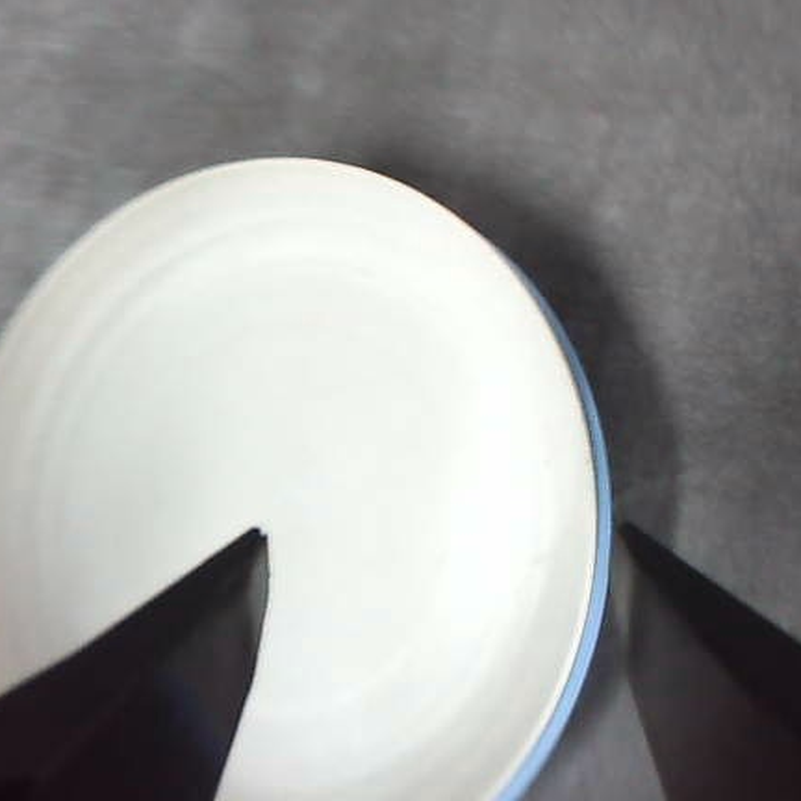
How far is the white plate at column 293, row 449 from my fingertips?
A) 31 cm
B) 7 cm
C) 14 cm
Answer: C
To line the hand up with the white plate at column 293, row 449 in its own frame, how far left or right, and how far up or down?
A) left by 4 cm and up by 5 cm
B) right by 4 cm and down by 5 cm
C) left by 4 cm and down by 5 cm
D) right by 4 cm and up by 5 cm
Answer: C
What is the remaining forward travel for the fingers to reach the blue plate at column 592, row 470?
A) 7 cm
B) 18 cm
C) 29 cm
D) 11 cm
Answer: A
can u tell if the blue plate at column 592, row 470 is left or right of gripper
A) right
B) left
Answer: A
